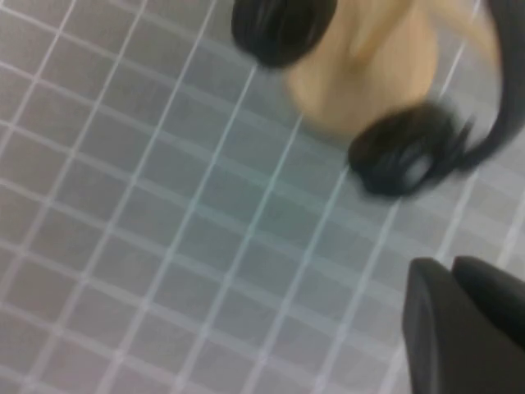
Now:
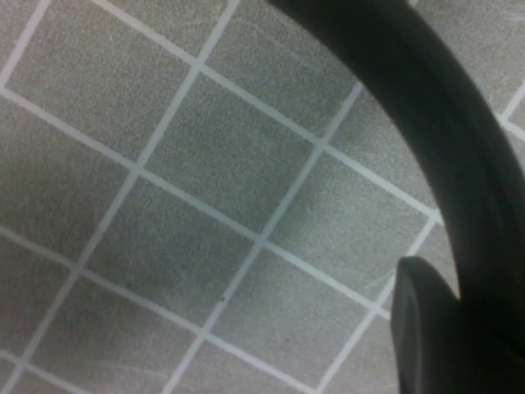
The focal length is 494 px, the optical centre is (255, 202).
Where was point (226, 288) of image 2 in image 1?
[97, 97]
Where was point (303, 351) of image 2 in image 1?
[140, 126]
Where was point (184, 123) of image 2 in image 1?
[71, 23]
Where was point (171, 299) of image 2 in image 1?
[70, 103]
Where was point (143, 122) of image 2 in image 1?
[52, 24]
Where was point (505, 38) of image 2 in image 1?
out of view
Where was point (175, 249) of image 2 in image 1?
[71, 79]
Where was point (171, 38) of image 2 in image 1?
out of view
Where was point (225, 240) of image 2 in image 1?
[95, 74]
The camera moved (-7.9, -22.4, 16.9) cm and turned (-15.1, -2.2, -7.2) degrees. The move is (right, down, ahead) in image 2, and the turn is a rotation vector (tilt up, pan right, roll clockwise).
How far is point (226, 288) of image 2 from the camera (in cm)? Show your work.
Same point in image 1: (97, 97)
Lens distortion: small
Corrected for the turn = (97, 97) rotated by (15.1, 2.2, 7.2) degrees = (127, -69)
Disparity in y = -69 − 288 = -357 px
Pixels from centre = -69 − 202 = -271 px
Depth = (focal length × move down − pixels from centre × move ahead) ÷ disparity = (494 × (-22.4) − (-271) × 16.9) ÷ (-357) = (-11065.6 − (-4579.9)) ÷ (-357) = -6485.7 ÷ (-357) = 18.2 cm
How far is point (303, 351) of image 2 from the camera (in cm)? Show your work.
Same point in image 1: (140, 126)
Lens distortion: small
Corrected for the turn = (140, 126) rotated by (15.1, 2.2, 7.2) degrees = (171, -29)
Disparity in y = -29 − 351 = -380 px
Pixels from centre = -29 − 202 = -231 px
Depth = (focal length × move down − pixels from centre × move ahead) ÷ disparity = (494 × (-22.4) − (-231) × 16.9) ÷ (-380) = (-11065.6 − (-3903.9)) ÷ (-380) = -7161.7 ÷ (-380) = 18.8 cm
